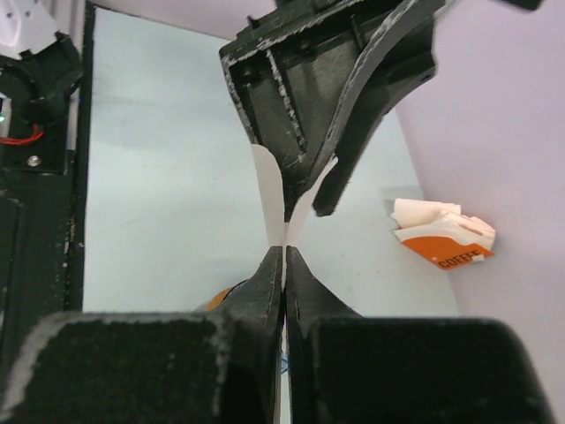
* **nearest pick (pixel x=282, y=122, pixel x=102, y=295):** Pixel x=282, y=122
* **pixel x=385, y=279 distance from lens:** 68.1 cm
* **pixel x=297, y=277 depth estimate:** 10.4 cm
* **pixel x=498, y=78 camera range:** 68.5 cm
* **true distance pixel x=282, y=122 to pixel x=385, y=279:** 58.0 cm
